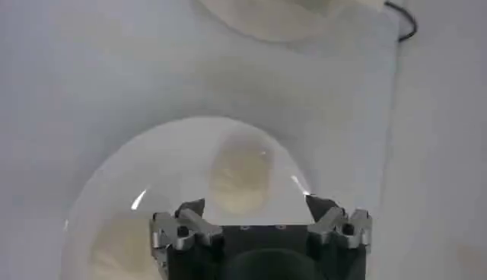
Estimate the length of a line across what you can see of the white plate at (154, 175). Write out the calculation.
Actual size ~ 28.7 cm
Edges: (70, 215), (291, 159)
Size in pixels = sqrt((291 - 70)**2 + (215 - 159)**2) = 228 px
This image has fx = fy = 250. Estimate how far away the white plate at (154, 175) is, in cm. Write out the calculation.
Distance from the camera = focal length * actual size / size in pixels = 250 * 28.7 / 228 = 31.5 cm
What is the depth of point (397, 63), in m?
0.492
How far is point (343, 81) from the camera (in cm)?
44.1
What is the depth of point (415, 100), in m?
0.448
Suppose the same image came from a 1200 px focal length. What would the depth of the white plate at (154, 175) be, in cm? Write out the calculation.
Distance from the camera = focal length * actual size / size in pixels = 1200 * 28.7 / 228 = 151.1 cm
